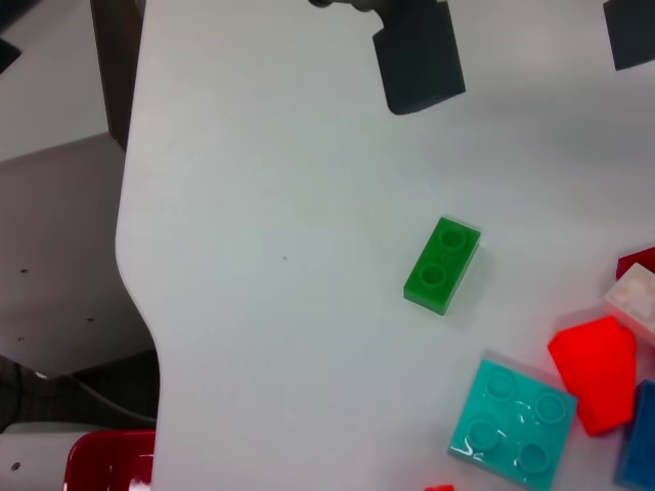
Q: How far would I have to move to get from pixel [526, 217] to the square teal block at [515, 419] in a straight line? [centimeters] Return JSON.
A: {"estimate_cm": 8}
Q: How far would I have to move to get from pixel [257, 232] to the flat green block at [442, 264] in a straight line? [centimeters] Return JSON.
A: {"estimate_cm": 7}
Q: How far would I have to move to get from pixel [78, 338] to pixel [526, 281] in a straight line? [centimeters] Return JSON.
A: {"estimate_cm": 80}
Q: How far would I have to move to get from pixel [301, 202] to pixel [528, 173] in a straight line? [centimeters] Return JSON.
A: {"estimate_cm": 9}
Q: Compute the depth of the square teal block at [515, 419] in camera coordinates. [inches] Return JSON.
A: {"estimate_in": 8}
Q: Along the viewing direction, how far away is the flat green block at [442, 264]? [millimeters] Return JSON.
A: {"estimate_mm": 216}
